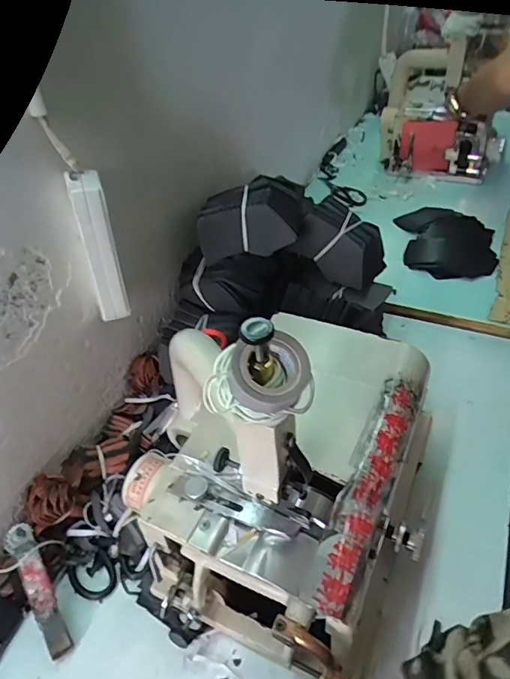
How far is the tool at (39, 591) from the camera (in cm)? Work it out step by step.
Opposite edges: (13, 525), (63, 655)
Actual size across the line of sight ~ 15.6 cm
Apparent size = sqrt((63 - 13)**2 + (655 - 525)**2) = 139 px
Focal length ~ 470 px
Depth = focal length * actual size / apparent size = 470 * 15.6 / 139 = 52.7 cm
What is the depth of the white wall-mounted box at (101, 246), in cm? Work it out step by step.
Opposite edges: (80, 172), (117, 319)
Actual size across the line of sight ~ 17.3 cm
Apparent size = sqrt((117 - 80)**2 + (319 - 172)**2) = 152 px
Depth = focal length * actual size / apparent size = 470 * 17.3 / 152 = 53.5 cm
